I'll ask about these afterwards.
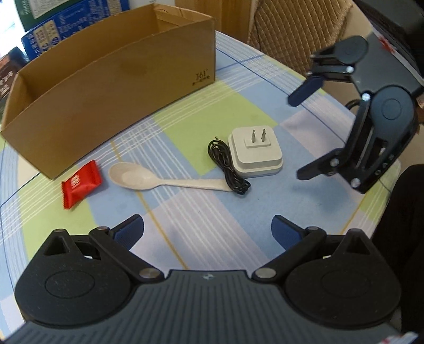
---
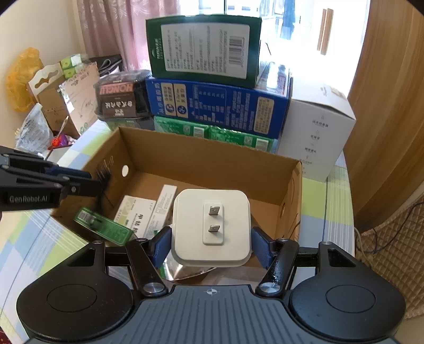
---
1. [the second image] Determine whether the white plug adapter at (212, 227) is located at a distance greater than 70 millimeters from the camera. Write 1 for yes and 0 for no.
1
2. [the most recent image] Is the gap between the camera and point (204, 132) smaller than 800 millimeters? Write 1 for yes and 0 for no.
1
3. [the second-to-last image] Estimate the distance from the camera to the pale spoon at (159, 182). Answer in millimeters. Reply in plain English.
Its depth is about 239 millimeters.
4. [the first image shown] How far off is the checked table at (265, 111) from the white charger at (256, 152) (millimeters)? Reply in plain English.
~113 millimeters
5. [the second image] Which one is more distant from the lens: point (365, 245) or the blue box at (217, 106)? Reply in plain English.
Point (365, 245) is the farther one.
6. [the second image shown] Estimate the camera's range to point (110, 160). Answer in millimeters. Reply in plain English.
I'd say 340 millimeters.
